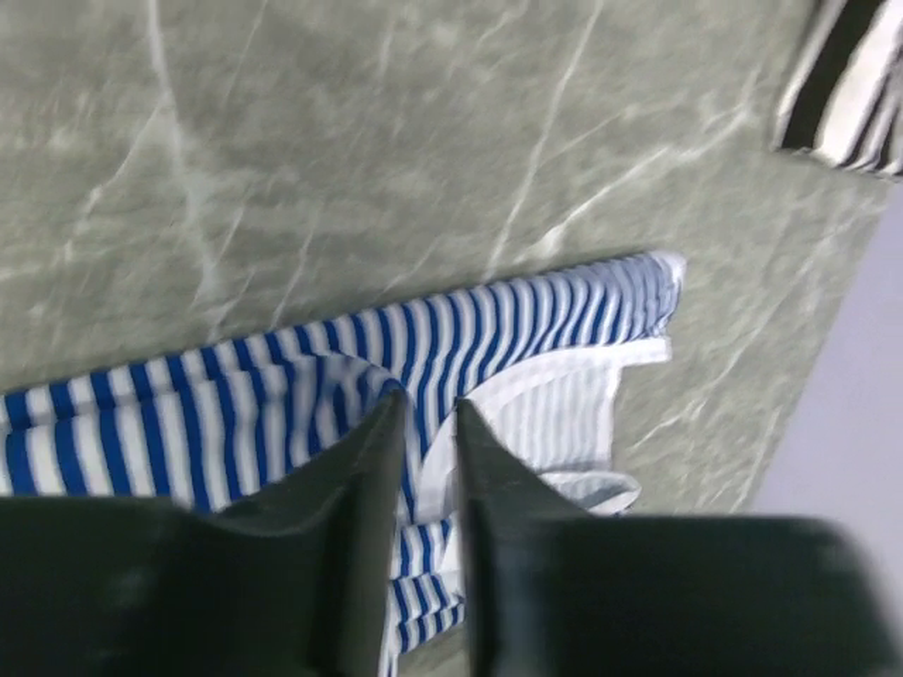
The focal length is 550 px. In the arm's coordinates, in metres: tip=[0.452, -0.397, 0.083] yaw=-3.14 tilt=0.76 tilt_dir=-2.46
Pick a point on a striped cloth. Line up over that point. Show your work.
Striped cloth: pixel (838, 109)
Going straight down, the gripper lands at: (338, 338)
Gap right in the picture: about 0.278 m
Gap up in the picture: about 0.071 m
Picture right, in the arm's axes = (cos(yaw), sin(yaw)) = (cos(-3.14), sin(-3.14)) = (-1.000, -0.002)
Picture up, in the arm's axes = (-sin(yaw), cos(yaw)) = (0.002, -1.000)
Move = gap right * picture right + gap up * picture up = 0.278 * (-1.000, -0.002) + 0.071 * (0.002, -1.000) = (-0.278, -0.072) m
New position = tip + move = (0.452, -0.397) + (-0.278, -0.072) = (0.174, -0.469) m
Length of the move = sqrt((-0.278)^2 + (-0.072)^2) = 0.287 m
Lined up to begin with (within 0.02 m)? 0.287 >= 0.02, so no
